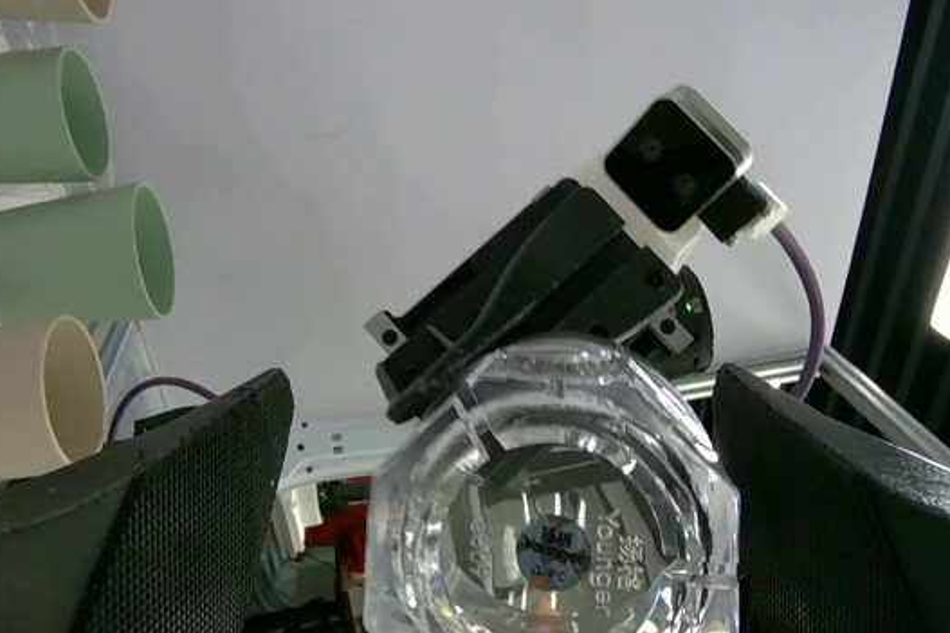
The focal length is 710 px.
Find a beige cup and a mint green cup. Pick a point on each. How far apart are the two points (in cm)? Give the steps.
Beige cup: at (9, 397), depth ≈ 31.2 cm
Mint green cup: at (0, 118), depth ≈ 37.9 cm
Gap across the image ≈ 15.1 cm
Depth gap = 37.9 - 31.2 = 6.7 cm
Straight-line distance = √(gap across the image² + depth gap²) = √(15.1² + 6.7²) = 16.5 cm
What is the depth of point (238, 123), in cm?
71.7
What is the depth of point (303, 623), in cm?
369.2
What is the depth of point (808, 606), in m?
0.098
